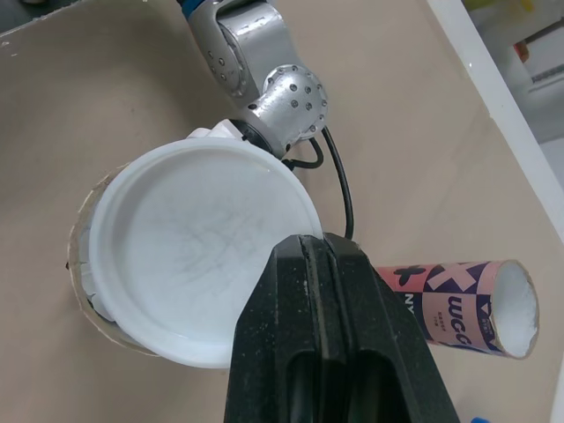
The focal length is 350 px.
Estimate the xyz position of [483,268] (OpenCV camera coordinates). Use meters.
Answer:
(0.144, 0.041, 0.246)

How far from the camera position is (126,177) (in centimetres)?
8.7

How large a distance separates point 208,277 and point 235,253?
0.01 m

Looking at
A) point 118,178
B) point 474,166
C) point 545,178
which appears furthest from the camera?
point 545,178

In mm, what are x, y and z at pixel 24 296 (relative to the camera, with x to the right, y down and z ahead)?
(-156, 51, 205)

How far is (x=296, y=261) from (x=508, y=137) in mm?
649

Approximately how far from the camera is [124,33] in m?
0.26

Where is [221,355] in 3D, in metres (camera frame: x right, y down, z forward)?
(-0.017, 0.040, 0.096)

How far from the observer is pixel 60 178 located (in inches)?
8.84

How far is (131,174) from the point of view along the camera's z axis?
0.09 meters

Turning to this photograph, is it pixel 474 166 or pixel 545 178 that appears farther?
pixel 545 178

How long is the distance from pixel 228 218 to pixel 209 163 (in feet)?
0.06

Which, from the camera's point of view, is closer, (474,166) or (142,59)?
(142,59)

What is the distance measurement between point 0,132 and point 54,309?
115mm

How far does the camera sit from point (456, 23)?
0.55 m

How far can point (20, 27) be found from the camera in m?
0.23

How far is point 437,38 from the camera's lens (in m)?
0.51

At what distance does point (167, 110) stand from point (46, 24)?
9.5cm

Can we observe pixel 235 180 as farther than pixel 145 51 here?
No

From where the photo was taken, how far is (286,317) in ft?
0.20

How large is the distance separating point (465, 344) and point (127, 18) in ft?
1.15

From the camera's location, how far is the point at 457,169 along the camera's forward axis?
48.0cm

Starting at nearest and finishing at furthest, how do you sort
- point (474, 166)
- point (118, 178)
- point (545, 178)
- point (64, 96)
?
point (118, 178), point (64, 96), point (474, 166), point (545, 178)
